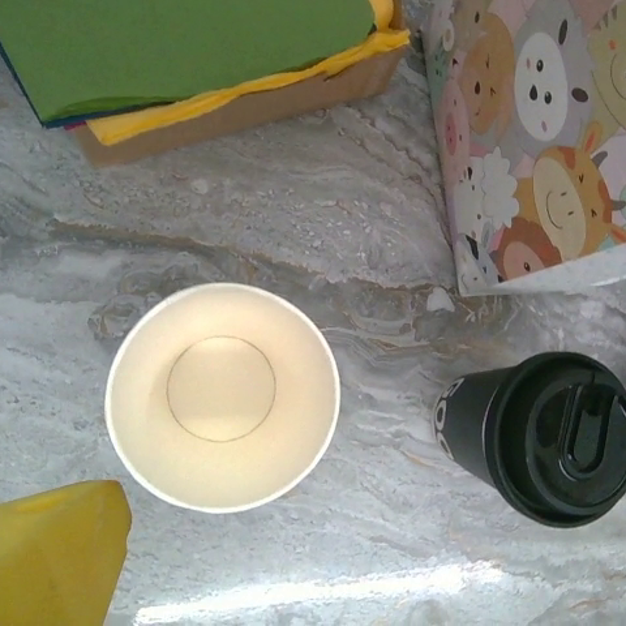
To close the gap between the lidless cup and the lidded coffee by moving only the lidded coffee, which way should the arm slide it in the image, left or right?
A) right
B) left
B
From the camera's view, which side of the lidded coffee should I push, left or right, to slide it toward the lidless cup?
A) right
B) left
A
